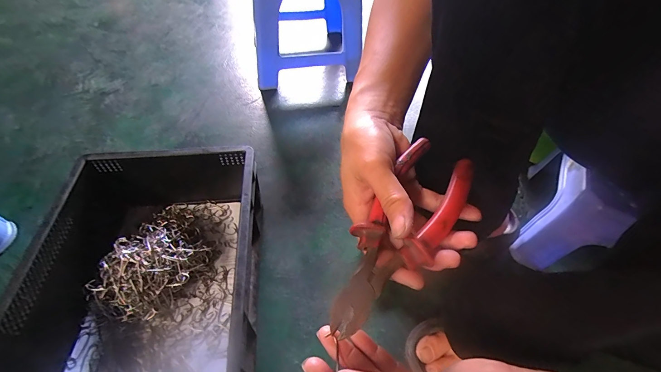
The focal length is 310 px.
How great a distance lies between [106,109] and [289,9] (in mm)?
531

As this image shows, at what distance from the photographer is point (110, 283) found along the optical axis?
380 mm

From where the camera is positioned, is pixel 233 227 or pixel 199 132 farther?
pixel 199 132

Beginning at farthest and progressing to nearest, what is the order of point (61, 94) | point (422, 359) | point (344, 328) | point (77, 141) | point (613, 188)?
point (61, 94) > point (77, 141) > point (613, 188) > point (422, 359) > point (344, 328)

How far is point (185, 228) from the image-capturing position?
1.459 feet

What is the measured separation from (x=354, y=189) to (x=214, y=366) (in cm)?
30.3

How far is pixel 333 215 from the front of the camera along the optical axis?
21.26 inches

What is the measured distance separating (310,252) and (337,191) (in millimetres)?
134

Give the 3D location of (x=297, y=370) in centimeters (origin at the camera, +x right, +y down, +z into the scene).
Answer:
(-4.1, 23.1, 38.5)

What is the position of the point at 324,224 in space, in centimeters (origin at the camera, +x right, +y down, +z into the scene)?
(-1.0, 6.7, 52.9)

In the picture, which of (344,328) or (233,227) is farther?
(233,227)

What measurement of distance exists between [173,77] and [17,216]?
0.45 m

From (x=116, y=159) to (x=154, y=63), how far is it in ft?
1.68

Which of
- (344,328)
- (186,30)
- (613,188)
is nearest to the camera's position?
(344,328)

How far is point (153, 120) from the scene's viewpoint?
67.9 cm

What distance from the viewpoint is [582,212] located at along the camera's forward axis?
0.40 metres

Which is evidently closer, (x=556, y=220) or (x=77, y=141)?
(x=556, y=220)

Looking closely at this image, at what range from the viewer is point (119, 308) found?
1.262 ft

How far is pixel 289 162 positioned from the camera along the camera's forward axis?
2.026 feet

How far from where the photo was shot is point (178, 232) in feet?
1.41

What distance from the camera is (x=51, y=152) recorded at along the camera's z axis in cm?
59.6

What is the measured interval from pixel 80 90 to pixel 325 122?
0.59 m

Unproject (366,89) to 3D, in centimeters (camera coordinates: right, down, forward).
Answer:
(3.2, -8.5, 27.0)
